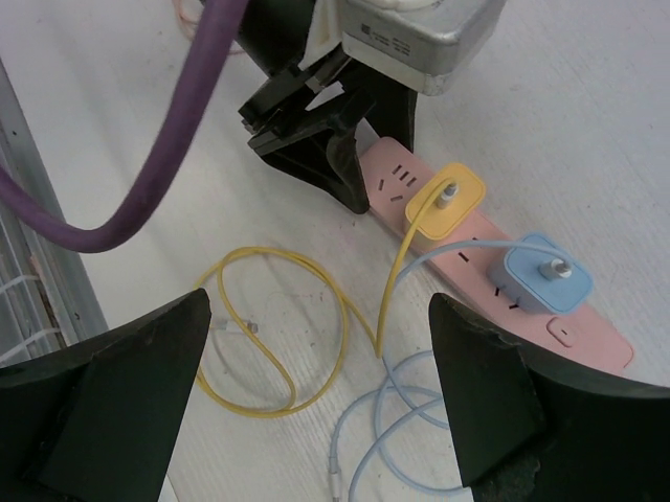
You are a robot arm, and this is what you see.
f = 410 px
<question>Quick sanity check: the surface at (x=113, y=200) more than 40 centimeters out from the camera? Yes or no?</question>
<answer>No.</answer>
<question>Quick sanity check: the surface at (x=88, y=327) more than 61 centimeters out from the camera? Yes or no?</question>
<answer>No.</answer>
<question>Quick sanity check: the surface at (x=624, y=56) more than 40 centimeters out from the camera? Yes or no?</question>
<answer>No.</answer>
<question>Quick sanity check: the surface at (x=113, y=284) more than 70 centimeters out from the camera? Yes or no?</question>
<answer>No.</answer>
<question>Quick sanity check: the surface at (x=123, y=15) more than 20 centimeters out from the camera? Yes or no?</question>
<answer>Yes.</answer>
